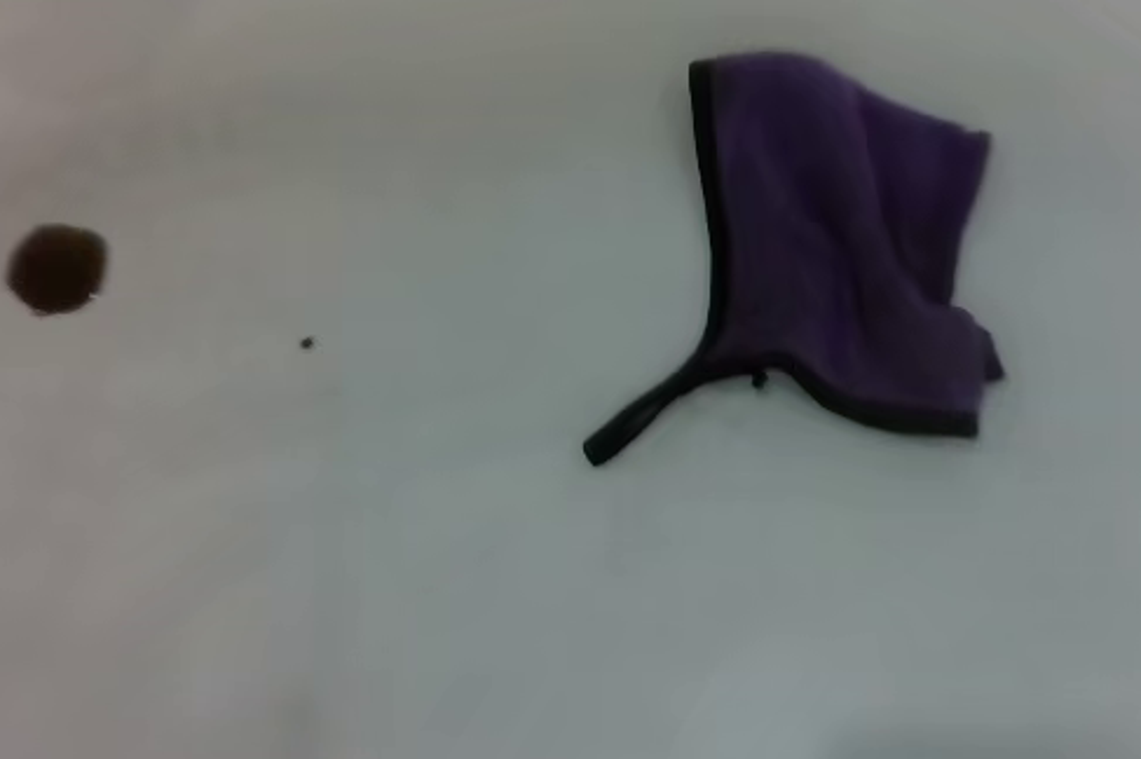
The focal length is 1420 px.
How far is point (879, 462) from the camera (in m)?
0.48
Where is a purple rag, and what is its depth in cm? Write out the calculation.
Position in the image: (839, 190)
Opposite edges: (774, 56), (791, 376)
Size in the image = √((791 - 774)² + (376 - 56)²) = 320 px
Actual size ≈ 11.3 cm
Depth = focal length × actual size / size in the image = 1420 × 11.3 / 320 = 50.1 cm
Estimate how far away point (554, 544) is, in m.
0.48
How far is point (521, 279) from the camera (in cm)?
49.8
